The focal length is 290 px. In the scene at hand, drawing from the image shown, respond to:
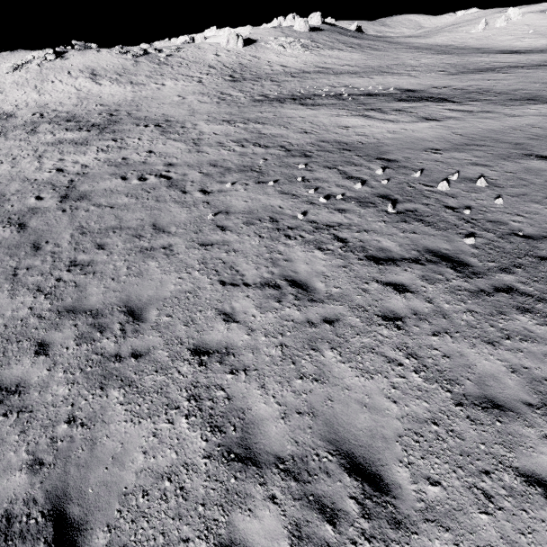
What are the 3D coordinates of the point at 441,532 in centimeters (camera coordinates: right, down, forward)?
(208, 320, 353)

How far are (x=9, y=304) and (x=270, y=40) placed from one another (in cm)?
6308

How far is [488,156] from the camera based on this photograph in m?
13.1

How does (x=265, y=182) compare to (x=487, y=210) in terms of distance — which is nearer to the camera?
(x=487, y=210)

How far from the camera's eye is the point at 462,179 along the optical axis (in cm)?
1140

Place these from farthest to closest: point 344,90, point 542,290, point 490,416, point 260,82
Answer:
1. point 260,82
2. point 344,90
3. point 542,290
4. point 490,416

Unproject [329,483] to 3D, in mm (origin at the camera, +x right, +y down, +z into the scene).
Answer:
(792, 2944, 4015)

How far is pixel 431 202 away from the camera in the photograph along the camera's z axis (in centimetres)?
1010

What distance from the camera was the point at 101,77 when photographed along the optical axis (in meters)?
38.9

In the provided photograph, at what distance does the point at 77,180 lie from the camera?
1470 centimetres

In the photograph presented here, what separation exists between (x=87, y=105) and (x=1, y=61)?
2988cm

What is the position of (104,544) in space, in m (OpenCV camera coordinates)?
(-2.17, 3.49, 3.71)

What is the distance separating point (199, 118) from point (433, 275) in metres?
23.2

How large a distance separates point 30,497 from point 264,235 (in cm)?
752

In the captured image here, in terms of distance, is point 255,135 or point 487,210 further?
point 255,135

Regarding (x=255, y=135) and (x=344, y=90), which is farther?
(x=344, y=90)

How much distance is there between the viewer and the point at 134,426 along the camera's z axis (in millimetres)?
4867

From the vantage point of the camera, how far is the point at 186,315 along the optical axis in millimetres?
6812

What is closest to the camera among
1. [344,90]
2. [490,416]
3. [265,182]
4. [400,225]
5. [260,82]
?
[490,416]

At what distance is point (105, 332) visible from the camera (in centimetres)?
660

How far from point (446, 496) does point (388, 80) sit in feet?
131

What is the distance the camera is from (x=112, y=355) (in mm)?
6065

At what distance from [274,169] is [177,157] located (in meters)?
6.11
